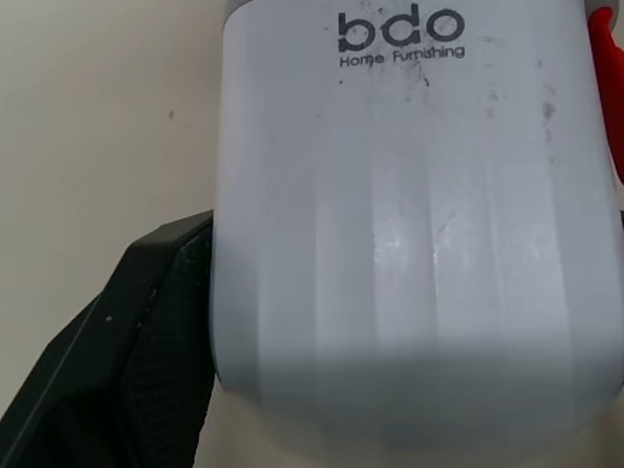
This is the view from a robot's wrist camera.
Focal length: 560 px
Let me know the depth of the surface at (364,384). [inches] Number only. 2.8
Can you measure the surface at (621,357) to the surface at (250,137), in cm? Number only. 5.8
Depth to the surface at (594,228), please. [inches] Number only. 2.8
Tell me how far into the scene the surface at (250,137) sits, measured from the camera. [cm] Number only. 8.3
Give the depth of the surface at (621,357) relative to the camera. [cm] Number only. 6.8
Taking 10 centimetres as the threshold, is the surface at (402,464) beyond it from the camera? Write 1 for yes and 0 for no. 0
